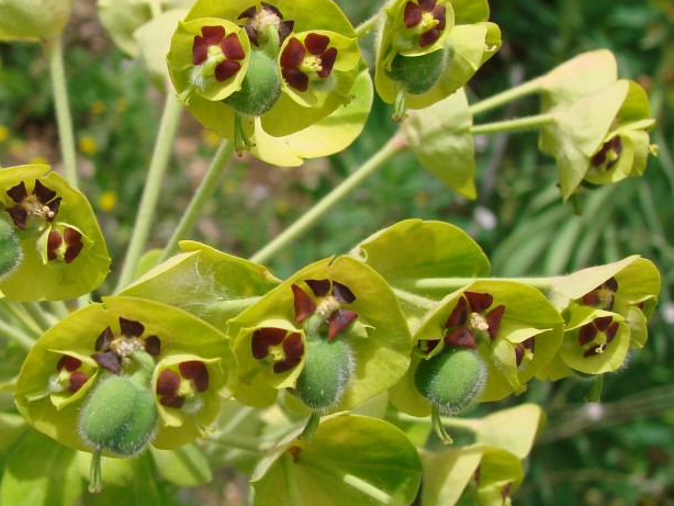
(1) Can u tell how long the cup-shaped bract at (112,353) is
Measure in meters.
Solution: 0.017 meters
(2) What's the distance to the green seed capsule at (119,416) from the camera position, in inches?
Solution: 3.8 inches
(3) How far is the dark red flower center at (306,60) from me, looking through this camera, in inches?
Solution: 4.2 inches
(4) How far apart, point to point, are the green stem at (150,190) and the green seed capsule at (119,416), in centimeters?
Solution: 3.6 centimeters
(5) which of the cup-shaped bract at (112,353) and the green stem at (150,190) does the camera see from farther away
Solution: The green stem
